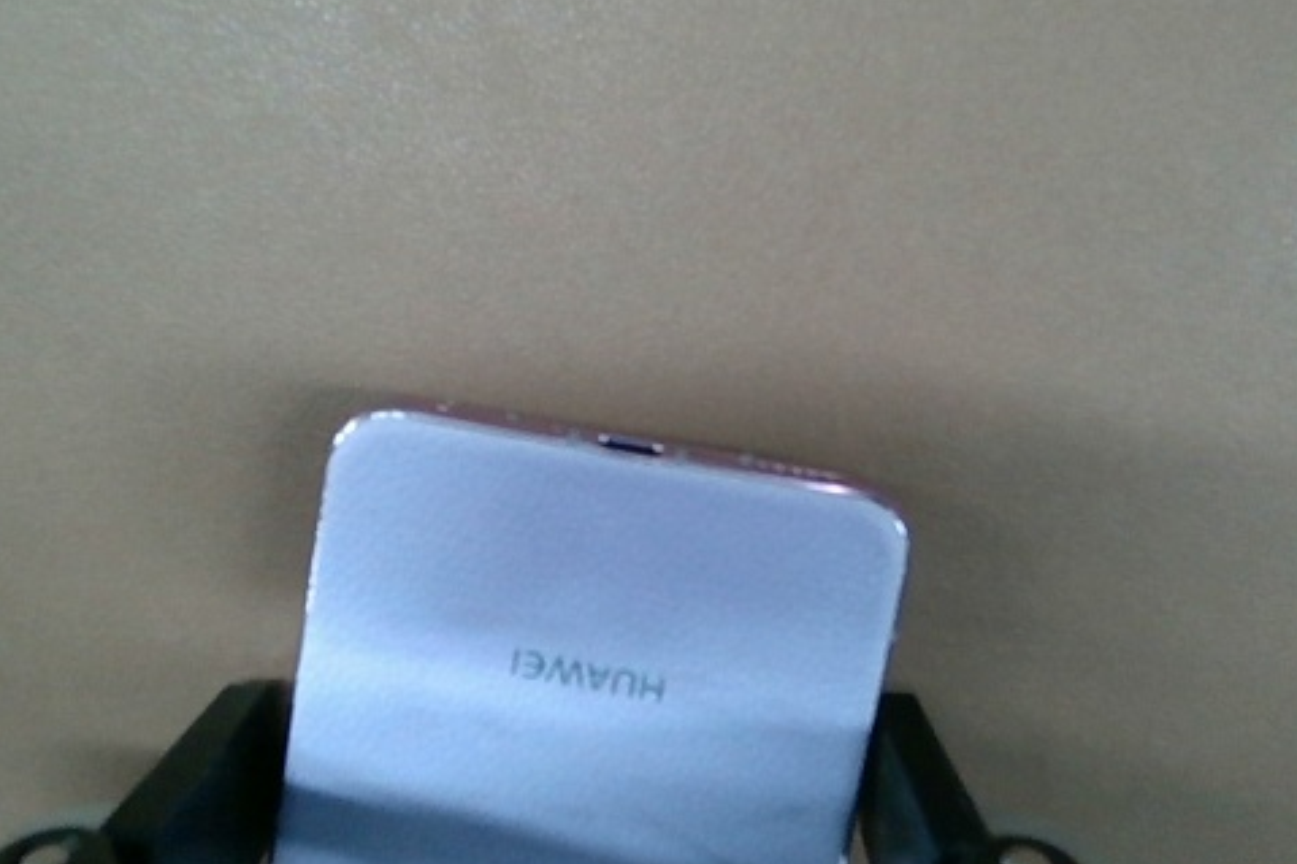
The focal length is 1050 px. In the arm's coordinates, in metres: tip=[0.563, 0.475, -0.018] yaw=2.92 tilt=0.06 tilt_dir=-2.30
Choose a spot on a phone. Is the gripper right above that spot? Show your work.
Phone: at (597, 654)
Going straight down, the gripper lands at: (579, 721)
Gap right in the image ≈ 0.003 m
Gap up in the image ≈ 0.023 m
Image right, in the arm's axes = (cos(yaw), sin(yaw)) = (cos(2.92), sin(2.92)) = (-0.976, 0.220)
Image up, in the arm's axes = (-sin(yaw), cos(yaw)) = (-0.220, -0.976)
Move = gap right × image right + gap up × image up = 0.003 × (-0.976, 0.220) + 0.023 × (-0.220, -0.976) = (-0.008, -0.022) m
Goal = tip + move = (0.563, 0.475) + (-0.008, -0.022) = (0.555, 0.453) m
Distance to move = √((-0.008)² + (-0.022)²) = 0.023 m
Lined up (within 0.02 m)? 0.023 ≥ 0.02, so no
